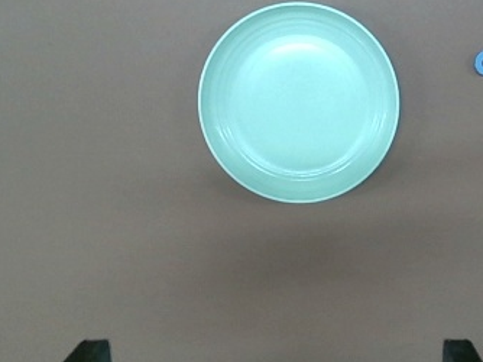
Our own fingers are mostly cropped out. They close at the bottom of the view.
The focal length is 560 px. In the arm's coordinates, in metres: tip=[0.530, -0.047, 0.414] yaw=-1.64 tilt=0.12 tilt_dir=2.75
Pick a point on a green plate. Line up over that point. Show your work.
Green plate: pixel (298, 100)
Where the gripper would land: (319, 116)
Offset right in the image ≈ -0.022 m
Offset up in the image ≈ 0.017 m
Image right, in the arm's axes = (cos(yaw), sin(yaw)) = (cos(-1.64), sin(-1.64)) = (-0.069, -0.998)
Image up, in the arm's axes = (-sin(yaw), cos(yaw)) = (0.998, -0.069)
Move = offset right × image right + offset up × image up = -0.022 × (-0.069, -0.998) + 0.017 × (0.998, -0.069) = (0.018, 0.021) m
Goal = tip + move = (0.530, -0.047) + (0.018, 0.021) = (0.548, -0.026) m
Distance to move = √(0.018² + 0.021²) = 0.028 m
Lined up to begin with (within 0.02 m)? 0.028 ≥ 0.02, so no
